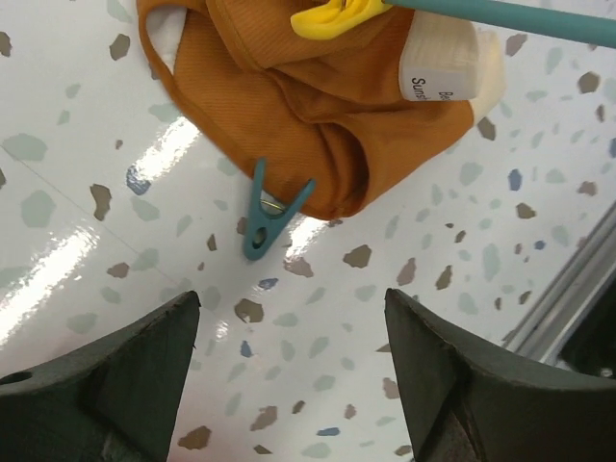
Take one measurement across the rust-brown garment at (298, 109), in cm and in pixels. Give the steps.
Actual size ≈ 16.9 cm
Edge pixels: (181, 109), (471, 109)
Apparent size = 471 − 181 = 290 px
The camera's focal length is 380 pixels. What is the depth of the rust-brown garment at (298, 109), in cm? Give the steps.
Distance from the camera = focal length × actual size / apparent size = 380 × 16.9 / 290 = 22.1 cm
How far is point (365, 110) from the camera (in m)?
0.208
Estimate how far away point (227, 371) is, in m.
0.232
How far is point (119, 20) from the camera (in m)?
0.192
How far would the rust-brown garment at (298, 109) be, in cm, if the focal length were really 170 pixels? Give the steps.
Distance from the camera = focal length × actual size / apparent size = 170 × 16.9 / 290 = 9.9 cm
